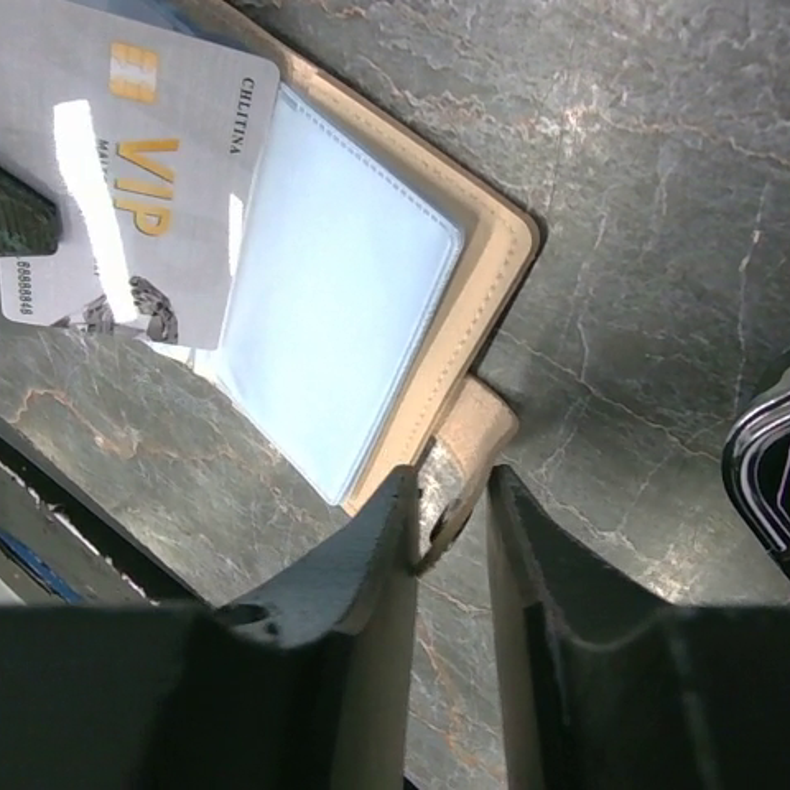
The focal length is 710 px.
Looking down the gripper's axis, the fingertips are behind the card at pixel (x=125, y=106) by 6 cm.
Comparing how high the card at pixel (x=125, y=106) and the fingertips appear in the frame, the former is higher.
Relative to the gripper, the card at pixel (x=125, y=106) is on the left.
